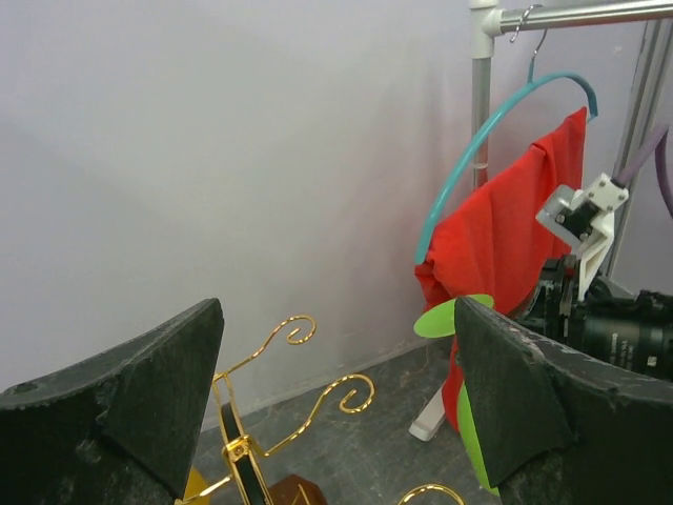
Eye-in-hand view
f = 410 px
Q1. How far away does point (202, 94) sit from the point where this was shot?
A) 83 centimeters B) 25 centimeters C) 45 centimeters D) 152 centimeters
A1. C

Q2. What distance is point (293, 346) from the camera at?
A) 44 centimeters B) 68 centimeters
A2. B

Q3. Measure point (93, 153) to point (293, 346), straight line.
A) 40 centimeters B) 12 centimeters C) 22 centimeters
A3. A

Q4. What distance separates point (93, 153) from the camera?
A) 45 centimeters B) 65 centimeters C) 31 centimeters
A4. A

Q5. In three-dimensional space, how far apart are point (612, 418) and point (1, 362)?
A) 32 centimeters B) 150 centimeters C) 70 centimeters D) 324 centimeters
A5. C

Q6. 90 centimeters — is point (121, 331) closer than that to the camera?
A) Yes B) No
A6. A

Q7. Find the depth of point (186, 235).
A) 87 centimeters B) 53 centimeters
A7. B

Q8. For point (1, 362) and point (612, 418), whose distance to the camera is larger?
A) point (612, 418) B) point (1, 362)
A8. B

